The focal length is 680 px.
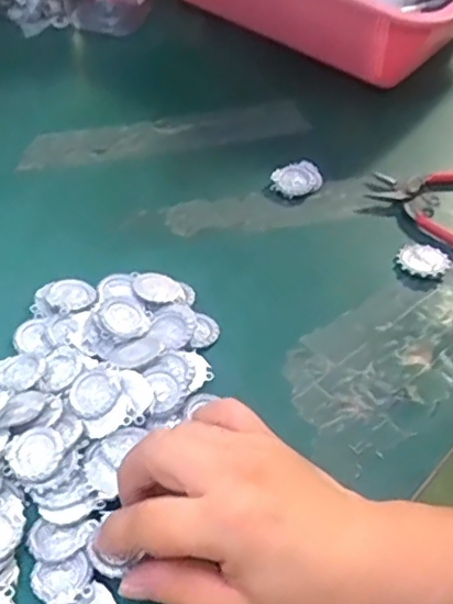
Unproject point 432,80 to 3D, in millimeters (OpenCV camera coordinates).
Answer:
(177, -189, 601)

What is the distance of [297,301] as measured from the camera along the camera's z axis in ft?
1.413

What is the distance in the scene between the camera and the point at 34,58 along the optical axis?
600 mm

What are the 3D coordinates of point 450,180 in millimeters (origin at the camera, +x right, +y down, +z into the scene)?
(170, -92, 528)

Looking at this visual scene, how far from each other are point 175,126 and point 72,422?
0.952ft

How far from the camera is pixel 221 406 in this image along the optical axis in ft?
1.027

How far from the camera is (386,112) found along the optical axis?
1.943 ft

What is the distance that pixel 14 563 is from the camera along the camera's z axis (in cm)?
29.2

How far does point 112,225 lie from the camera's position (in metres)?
0.459

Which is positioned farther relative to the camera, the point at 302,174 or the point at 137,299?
the point at 302,174

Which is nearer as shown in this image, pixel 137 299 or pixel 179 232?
pixel 137 299

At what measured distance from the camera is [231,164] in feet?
1.706

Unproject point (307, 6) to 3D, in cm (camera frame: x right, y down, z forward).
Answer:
(6.6, -24.1, 57.2)

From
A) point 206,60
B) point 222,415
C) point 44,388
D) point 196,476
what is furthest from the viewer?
point 206,60

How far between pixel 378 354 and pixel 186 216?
0.537 feet

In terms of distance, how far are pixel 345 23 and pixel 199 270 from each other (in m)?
0.260

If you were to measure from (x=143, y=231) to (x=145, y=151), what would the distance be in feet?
0.287

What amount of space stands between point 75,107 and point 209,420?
0.344 meters

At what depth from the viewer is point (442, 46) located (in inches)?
22.96

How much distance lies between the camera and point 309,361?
39.7 cm

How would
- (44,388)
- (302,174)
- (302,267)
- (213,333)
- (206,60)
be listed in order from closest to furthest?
1. (44,388)
2. (213,333)
3. (302,267)
4. (302,174)
5. (206,60)

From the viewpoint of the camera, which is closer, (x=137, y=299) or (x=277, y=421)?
(x=277, y=421)

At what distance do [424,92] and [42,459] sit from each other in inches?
17.87
